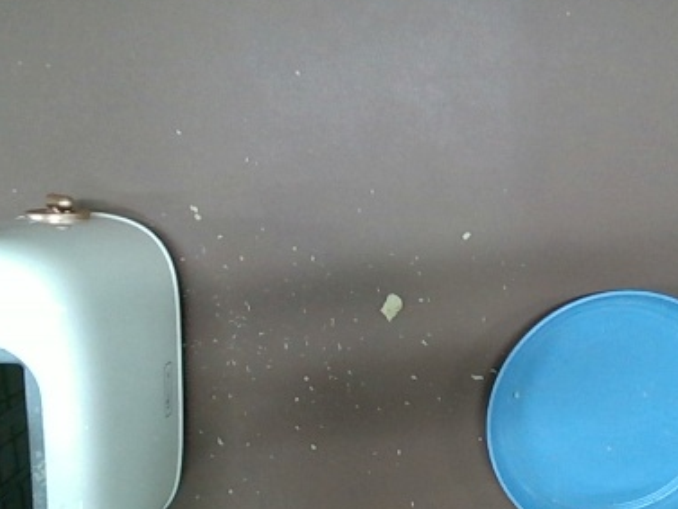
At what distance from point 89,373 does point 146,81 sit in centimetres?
22.1

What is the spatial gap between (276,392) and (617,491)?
27.2 cm

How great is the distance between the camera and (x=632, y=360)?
1.628 feet

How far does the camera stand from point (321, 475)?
1.754 feet

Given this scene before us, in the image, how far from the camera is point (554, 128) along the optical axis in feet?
1.59

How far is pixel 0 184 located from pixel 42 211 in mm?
71

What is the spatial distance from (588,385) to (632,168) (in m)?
0.16

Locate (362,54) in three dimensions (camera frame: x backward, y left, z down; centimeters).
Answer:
(-48.8, -1.7, -13.9)

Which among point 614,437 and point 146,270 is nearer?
point 146,270

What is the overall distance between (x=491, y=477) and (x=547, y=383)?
0.285ft

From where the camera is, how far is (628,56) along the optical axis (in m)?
0.47

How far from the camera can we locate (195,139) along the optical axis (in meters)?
0.51

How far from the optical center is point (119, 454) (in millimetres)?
409

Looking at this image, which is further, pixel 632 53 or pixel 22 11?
pixel 22 11

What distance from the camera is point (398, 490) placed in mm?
531

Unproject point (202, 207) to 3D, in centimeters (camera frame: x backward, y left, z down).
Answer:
(-51.2, 9.6, -3.3)

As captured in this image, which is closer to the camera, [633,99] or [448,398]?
[633,99]

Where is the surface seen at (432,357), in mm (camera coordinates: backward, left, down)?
(-515, -70, 77)

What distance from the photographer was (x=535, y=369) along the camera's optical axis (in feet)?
1.65

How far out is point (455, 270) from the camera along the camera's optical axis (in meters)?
0.50

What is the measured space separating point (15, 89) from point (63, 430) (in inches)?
10.30
